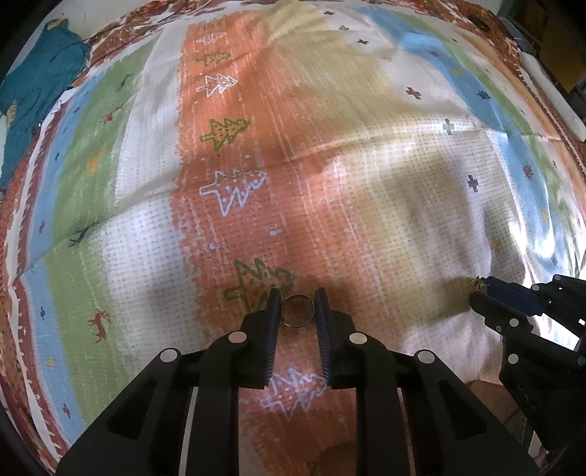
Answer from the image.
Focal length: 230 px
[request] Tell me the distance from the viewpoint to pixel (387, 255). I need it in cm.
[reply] 13.5 cm
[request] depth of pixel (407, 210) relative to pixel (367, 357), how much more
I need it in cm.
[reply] 7.8 cm
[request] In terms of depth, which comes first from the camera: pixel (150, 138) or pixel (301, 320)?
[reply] pixel (301, 320)
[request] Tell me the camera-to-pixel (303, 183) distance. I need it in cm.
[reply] 14.0 cm
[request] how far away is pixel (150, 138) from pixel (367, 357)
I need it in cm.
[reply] 22.3 cm
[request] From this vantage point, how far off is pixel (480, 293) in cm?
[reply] 11.7 cm
